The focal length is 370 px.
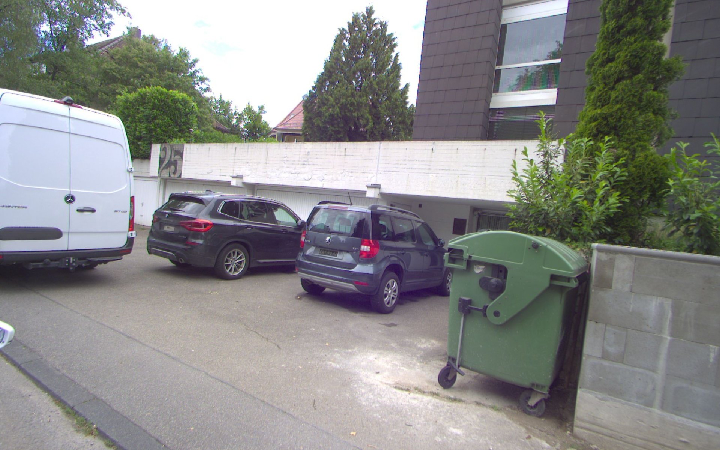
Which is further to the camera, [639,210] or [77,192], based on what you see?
[77,192]

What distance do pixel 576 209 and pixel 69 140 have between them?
6845 mm

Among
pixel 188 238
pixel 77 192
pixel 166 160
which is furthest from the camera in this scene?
pixel 166 160

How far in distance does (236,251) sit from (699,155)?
688cm

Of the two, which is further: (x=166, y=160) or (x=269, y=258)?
(x=166, y=160)

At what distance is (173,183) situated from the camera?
15753 millimetres

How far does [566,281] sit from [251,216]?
629 centimetres

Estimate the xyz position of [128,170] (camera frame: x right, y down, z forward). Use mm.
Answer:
(-3766, -1001, 5981)

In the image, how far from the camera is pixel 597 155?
14.7ft

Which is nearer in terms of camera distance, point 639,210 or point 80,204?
point 639,210

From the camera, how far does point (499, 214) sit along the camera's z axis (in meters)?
11.0

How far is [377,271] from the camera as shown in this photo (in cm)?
560

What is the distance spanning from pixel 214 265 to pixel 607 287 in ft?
20.3

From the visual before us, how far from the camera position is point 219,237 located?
691cm

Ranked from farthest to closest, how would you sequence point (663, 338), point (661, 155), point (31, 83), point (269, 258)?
1. point (31, 83)
2. point (269, 258)
3. point (661, 155)
4. point (663, 338)

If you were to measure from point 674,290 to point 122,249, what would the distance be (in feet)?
22.6

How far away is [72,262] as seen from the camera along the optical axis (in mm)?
5298

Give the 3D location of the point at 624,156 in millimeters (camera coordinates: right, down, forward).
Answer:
(3025, -873, 4262)

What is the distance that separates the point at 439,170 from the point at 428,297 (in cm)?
312

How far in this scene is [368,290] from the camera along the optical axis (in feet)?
18.4

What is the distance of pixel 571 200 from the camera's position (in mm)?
3929

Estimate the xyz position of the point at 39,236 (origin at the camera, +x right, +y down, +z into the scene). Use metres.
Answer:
(-4.38, 0.02, 5.03)

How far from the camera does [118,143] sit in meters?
5.86
